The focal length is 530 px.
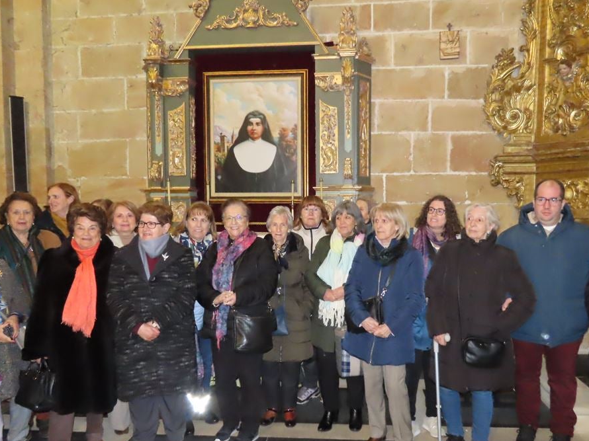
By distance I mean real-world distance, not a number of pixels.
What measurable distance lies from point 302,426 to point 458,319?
1339 mm

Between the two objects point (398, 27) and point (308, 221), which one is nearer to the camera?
point (308, 221)

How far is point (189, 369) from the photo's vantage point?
3.17 metres

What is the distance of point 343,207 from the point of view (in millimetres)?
3530

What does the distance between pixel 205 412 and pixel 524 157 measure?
4332 millimetres

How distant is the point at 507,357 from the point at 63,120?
20.6ft

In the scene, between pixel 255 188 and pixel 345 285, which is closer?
pixel 345 285

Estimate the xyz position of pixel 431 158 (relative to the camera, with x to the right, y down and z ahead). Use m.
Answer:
(1.64, -0.74, 6.25)

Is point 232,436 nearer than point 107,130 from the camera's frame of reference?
Yes

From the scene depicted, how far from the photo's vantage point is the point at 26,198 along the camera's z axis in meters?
3.39

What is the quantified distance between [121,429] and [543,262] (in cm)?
290

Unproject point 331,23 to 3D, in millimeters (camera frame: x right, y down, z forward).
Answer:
(452, -2401, 6459)

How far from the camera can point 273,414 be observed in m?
3.62

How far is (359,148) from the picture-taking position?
19.4 ft

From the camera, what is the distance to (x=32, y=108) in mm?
6941

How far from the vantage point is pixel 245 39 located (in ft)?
20.0

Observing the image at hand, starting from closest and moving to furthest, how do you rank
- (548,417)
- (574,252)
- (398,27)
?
(574,252)
(548,417)
(398,27)

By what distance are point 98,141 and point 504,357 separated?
19.1 ft

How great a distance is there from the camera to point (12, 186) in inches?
271

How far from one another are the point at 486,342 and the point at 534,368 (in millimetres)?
525

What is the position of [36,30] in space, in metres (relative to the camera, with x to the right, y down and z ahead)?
(-3.29, -2.43, 6.91)

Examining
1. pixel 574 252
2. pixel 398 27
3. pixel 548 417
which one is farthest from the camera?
pixel 398 27

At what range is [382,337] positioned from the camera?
9.91ft
